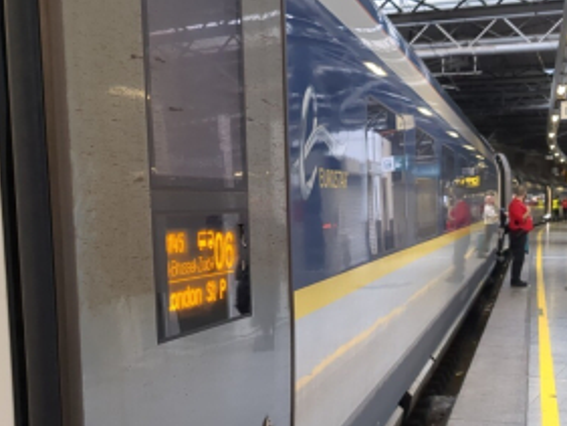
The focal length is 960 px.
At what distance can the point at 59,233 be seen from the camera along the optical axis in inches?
63.8

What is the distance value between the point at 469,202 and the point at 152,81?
10.8 m

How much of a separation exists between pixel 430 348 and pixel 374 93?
364 centimetres

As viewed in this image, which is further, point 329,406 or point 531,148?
point 531,148

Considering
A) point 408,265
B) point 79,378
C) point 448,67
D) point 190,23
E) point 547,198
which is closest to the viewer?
point 79,378

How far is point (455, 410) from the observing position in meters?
7.06

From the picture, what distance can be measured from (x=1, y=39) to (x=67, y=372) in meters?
0.58

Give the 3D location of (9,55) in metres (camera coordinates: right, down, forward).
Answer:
(-0.47, -0.27, 1.63)

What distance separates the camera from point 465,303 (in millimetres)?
12323

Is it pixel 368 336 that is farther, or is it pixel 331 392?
pixel 368 336

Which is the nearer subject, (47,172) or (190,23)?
(47,172)

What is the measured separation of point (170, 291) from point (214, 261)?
9.5 inches

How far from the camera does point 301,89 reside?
11.0 feet

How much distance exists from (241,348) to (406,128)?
447cm

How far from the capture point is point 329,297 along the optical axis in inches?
148

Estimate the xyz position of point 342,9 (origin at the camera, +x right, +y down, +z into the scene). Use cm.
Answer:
(26, -91, 445)

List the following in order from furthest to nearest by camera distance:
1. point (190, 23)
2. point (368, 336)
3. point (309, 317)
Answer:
point (368, 336) > point (309, 317) > point (190, 23)

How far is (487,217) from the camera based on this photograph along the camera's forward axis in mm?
16300

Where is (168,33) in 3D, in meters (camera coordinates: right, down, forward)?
(-0.24, -0.37, 2.03)

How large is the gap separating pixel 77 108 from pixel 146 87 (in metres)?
0.27

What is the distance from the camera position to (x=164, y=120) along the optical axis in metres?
1.99

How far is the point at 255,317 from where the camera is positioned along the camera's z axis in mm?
2398

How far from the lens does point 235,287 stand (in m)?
2.28
